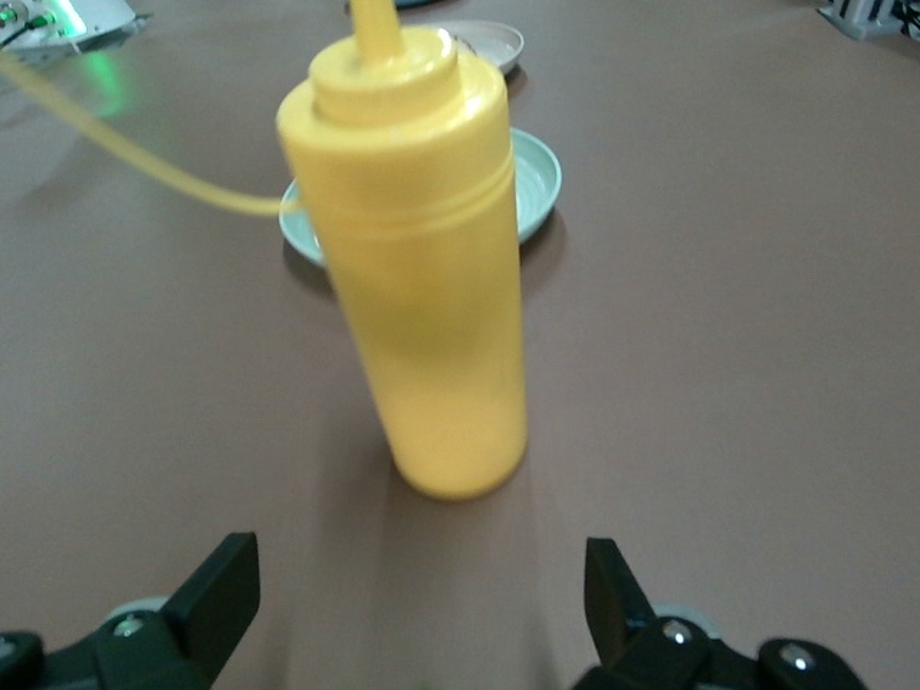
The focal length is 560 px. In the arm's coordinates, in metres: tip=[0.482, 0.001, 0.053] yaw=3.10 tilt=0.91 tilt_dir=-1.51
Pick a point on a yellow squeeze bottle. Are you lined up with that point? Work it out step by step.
Yellow squeeze bottle: at (394, 132)
Where the gripper would land if lowered vertically: (455, 622)
Gap right in the picture ≈ 0.009 m (measured in the arm's xy plane; from this camera angle, the point appears left of the landing spot)
Gap up in the picture ≈ 0.053 m
Picture right, in the arm's axes = (cos(yaw), sin(yaw)) = (cos(3.10), sin(3.10)) = (-0.999, 0.042)
Picture up, in the arm's axes = (-sin(yaw), cos(yaw)) = (-0.042, -0.999)
Move = gap right × picture right + gap up × picture up = 0.009 × (-0.999, 0.042) + 0.053 × (-0.042, -0.999) = (-0.011, -0.053) m
Target = tip + move = (0.482, 0.001) + (-0.011, -0.053) = (0.471, -0.052) m
Distance to move = √((-0.011)² + (-0.053)²) = 0.054 m
Lined up (within 0.02 m)? 0.054 ≥ 0.02, so no
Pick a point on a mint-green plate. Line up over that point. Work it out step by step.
Mint-green plate: at (538, 171)
Where the gripper would land if lowered vertically: (455, 622)
Gap right in the picture ≈ 0.064 m
Gap up in the picture ≈ 0.303 m
Picture right, in the arm's axes = (cos(yaw), sin(yaw)) = (cos(3.10), sin(3.10)) = (-0.999, 0.042)
Picture up, in the arm's axes = (-sin(yaw), cos(yaw)) = (-0.042, -0.999)
Move = gap right × picture right + gap up × picture up = 0.064 × (-0.999, 0.042) + 0.303 × (-0.042, -0.999) = (-0.077, -0.300) m
Target = tip + move = (0.482, 0.001) + (-0.077, -0.300) = (0.405, -0.299) m
Distance to move = √((-0.077)² + (-0.300)²) = 0.310 m
Lined up to begin with (within 0.02 m)? 0.310 ≥ 0.02, so no
